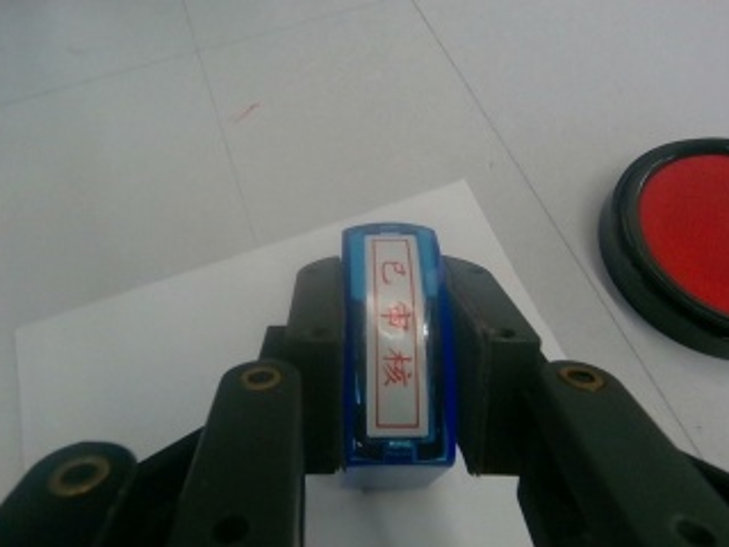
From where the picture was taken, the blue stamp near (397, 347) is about 8.8 cm away.
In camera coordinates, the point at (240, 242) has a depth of 15.9 cm.
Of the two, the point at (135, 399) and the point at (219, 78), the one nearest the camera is the point at (135, 399).
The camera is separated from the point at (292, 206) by 16.5 cm.
